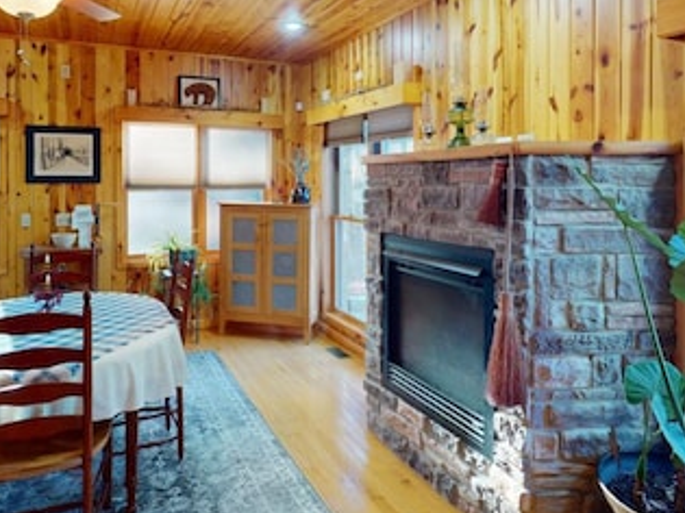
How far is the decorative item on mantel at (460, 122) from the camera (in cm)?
289.6
